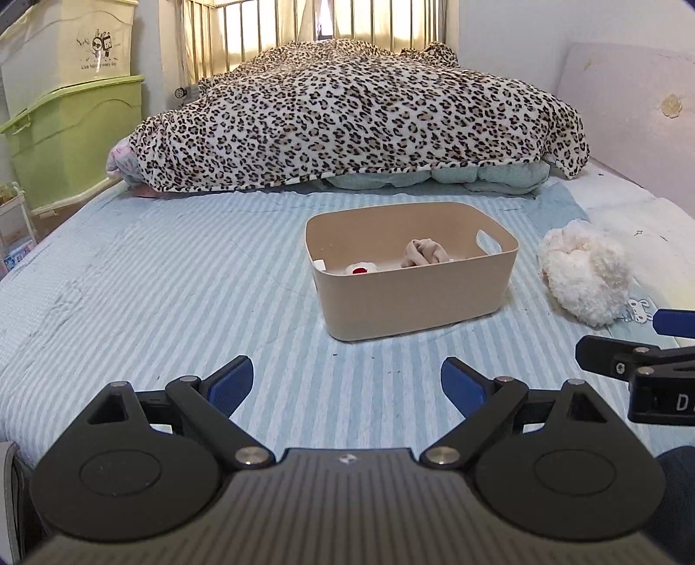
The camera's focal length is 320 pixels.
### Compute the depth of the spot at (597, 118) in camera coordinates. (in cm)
Roughly 91.4 cm.

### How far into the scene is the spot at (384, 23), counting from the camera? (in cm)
Maybe 156.2 cm.

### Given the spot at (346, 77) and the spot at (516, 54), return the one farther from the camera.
The spot at (516, 54), it's more distant.

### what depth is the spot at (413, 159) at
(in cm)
81.7 cm from the camera.

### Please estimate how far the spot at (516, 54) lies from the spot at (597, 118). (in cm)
I'd say 50.0 cm.

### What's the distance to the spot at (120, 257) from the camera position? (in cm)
Maybe 61.6 cm.

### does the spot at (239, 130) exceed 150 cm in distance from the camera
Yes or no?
No.

